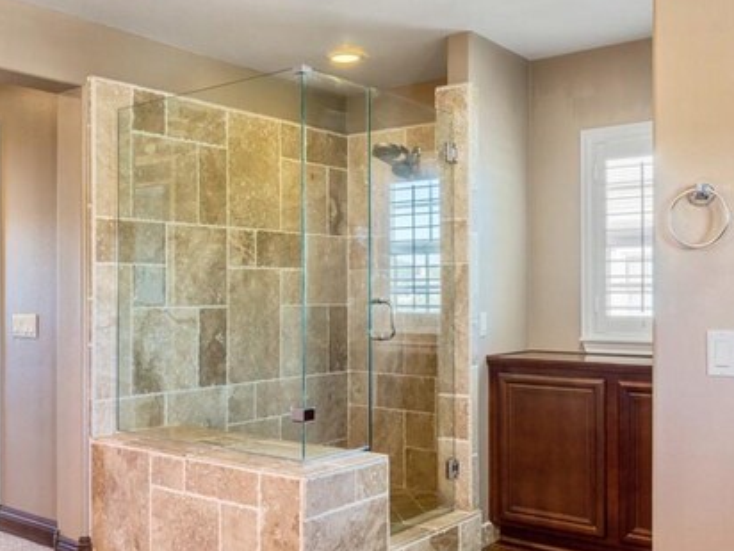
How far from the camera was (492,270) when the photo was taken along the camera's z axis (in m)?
4.16

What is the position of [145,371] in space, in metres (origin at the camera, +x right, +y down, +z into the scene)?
(-1.09, 0.47, 3.81)

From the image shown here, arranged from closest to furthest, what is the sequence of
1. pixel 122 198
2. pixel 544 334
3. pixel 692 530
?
pixel 692 530 → pixel 122 198 → pixel 544 334

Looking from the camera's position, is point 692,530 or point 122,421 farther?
point 122,421

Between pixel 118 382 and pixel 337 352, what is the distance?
42.4 inches

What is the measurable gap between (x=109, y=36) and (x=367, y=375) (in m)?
2.08

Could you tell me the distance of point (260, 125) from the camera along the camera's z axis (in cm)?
422

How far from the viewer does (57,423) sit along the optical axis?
3736mm

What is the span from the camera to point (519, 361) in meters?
3.99

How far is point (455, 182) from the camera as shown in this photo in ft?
13.1

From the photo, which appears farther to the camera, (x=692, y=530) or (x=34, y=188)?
(x=34, y=188)

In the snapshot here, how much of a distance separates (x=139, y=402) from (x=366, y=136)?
174cm

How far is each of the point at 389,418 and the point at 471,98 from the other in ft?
5.42

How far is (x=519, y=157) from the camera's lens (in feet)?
14.6

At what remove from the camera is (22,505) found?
403 cm

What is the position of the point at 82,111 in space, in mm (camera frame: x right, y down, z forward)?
(-1334, -770, 3611)

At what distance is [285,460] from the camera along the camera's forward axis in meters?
3.17

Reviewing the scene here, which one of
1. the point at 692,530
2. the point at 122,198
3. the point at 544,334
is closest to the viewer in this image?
the point at 692,530

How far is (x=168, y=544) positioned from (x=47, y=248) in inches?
64.5

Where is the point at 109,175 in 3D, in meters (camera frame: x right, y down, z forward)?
(-1.23, -0.48, 3.67)

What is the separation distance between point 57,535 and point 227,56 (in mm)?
2640

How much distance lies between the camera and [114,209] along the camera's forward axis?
369 centimetres

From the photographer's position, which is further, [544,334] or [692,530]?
[544,334]
